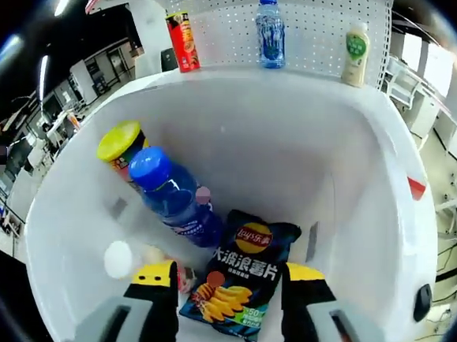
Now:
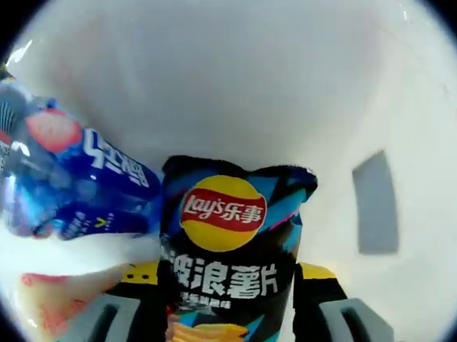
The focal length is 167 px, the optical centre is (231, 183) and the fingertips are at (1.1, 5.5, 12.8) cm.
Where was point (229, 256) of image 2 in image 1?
[252, 255]
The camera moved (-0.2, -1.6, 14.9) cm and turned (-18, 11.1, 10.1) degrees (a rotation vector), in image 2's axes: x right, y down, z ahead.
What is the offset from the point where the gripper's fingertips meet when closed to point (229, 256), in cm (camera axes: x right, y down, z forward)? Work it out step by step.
Match in image 1: (252, 255)
Lens distortion: too large to triangulate
Estimated depth ≈ 8.6 cm
Right of the camera ≈ -0.1 cm
Down from the camera ≈ 4.0 cm
From the fingertips = (right, down, depth) - fingertips = (-0.1, 4.0, 8.6) - (1.1, 5.5, 12.8) = (-1.2, -1.5, -4.2) cm
Would closing now pinch that exact spot? maybe
